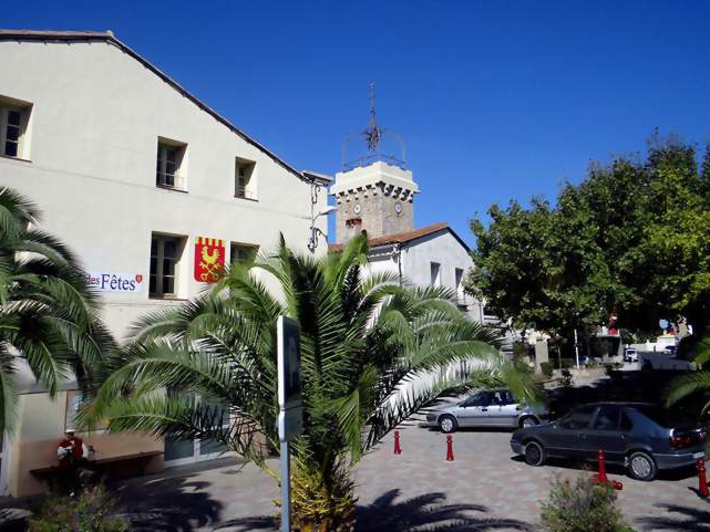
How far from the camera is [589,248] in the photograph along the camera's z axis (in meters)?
18.7

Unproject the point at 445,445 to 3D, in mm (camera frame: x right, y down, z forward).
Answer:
(2956, 5840, 18731)

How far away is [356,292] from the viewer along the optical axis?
7.92 m

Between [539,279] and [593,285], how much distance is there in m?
2.00

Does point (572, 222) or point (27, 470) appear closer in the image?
point (27, 470)

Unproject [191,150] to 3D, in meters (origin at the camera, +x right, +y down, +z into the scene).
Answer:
(-4.57, -3.21, 16.05)

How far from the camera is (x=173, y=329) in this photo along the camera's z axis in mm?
7725

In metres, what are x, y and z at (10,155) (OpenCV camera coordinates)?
(-7.66, -2.46, 12.81)

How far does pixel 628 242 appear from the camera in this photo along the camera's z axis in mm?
18398

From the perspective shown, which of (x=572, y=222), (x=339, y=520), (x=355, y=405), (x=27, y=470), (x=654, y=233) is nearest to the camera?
(x=355, y=405)

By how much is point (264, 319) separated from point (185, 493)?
7223 mm

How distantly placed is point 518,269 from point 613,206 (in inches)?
146

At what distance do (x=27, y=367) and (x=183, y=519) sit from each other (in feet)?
16.1

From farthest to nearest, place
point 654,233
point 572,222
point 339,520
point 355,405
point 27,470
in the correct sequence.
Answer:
point 572,222
point 654,233
point 27,470
point 339,520
point 355,405

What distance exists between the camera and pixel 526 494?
11.7 metres

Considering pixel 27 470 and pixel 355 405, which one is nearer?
pixel 355 405

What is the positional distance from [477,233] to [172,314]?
15.4 metres

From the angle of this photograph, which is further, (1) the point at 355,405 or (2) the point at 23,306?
(2) the point at 23,306

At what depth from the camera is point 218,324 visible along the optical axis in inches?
286

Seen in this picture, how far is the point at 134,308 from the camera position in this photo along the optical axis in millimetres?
14287

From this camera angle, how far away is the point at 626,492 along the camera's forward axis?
11.4m

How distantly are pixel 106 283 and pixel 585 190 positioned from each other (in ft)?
51.0

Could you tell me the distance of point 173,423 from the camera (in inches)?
287
